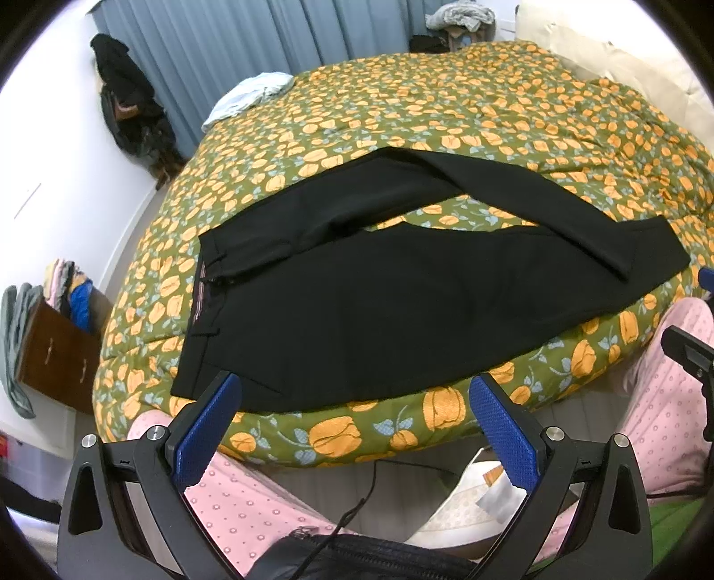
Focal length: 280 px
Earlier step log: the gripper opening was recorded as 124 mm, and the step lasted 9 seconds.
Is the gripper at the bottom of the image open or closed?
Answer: The gripper is open.
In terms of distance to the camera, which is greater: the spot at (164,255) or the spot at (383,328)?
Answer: spot at (164,255)
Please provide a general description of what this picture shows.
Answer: A gripper with blue-padded fingers faces a bed with a green and orange floral cover, on which a pair of black pants is laid out, while a person's legs in pink dotted clothing are visible below.
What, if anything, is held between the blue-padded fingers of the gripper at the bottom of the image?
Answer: Nothing
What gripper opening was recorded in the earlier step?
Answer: 124 mm
